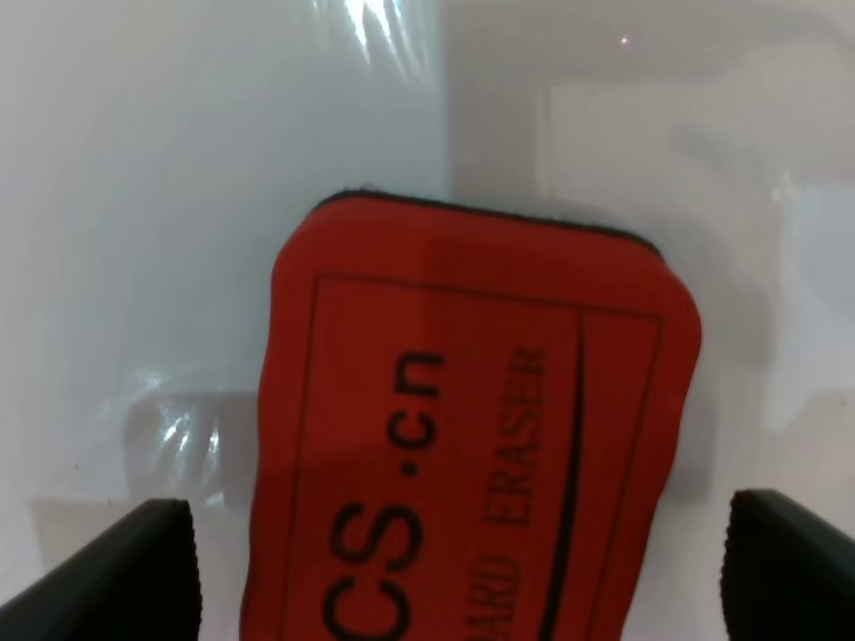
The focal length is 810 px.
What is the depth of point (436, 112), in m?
0.11
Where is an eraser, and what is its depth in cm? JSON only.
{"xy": [468, 442], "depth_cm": 11.2}
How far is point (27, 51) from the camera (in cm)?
11.0
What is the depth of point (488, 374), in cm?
11.0
